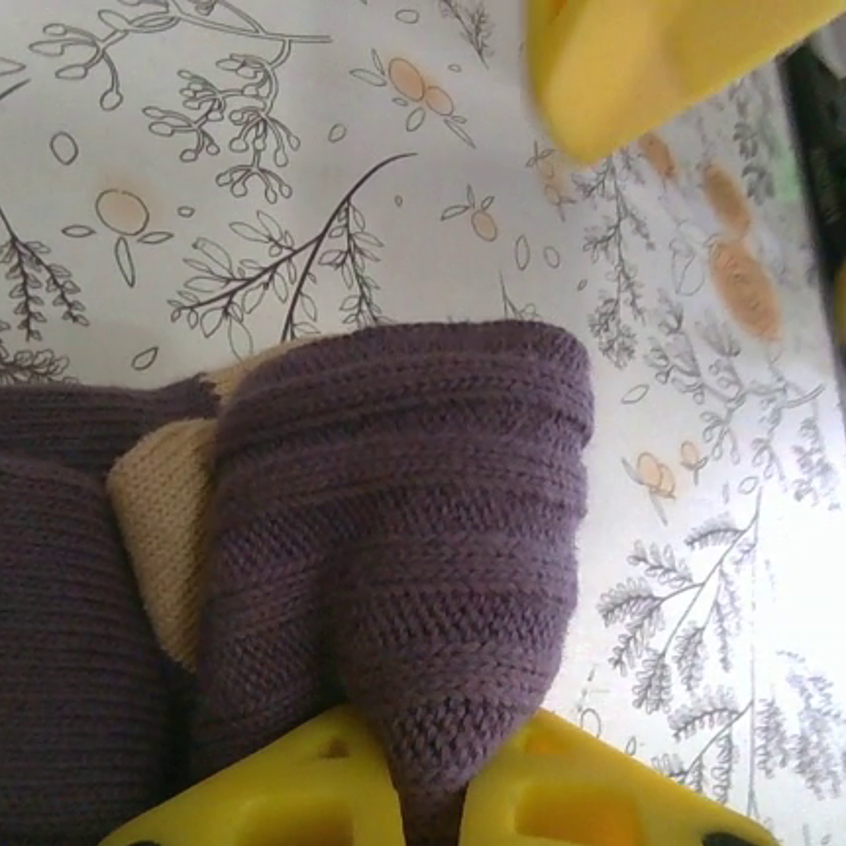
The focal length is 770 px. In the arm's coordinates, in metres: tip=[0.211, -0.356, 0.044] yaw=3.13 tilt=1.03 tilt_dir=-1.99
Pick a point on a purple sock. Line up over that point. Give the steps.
Purple sock: pixel (411, 532)
Spot straight below the gripper: (431, 752)
Offset right in the picture ≈ -0.016 m
Offset up in the picture ≈ 0.019 m
Picture right, in the arm's axes = (cos(yaw), sin(yaw)) = (cos(3.13), sin(3.13)) = (-1.000, 0.012)
Picture up, in the arm's axes = (-sin(yaw), cos(yaw)) = (-0.012, -1.000)
Move = offset right × picture right + offset up × picture up = -0.016 × (-1.000, 0.012) + 0.019 × (-0.012, -1.000) = (0.016, -0.019) m
Target = tip + move = (0.211, -0.356) + (0.016, -0.019) = (0.227, -0.375) m
Length of the move = √(0.016² + (-0.019)²) = 0.025 m
Lined up to begin with (within 0.02 m)? 0.025 ≥ 0.02, so no
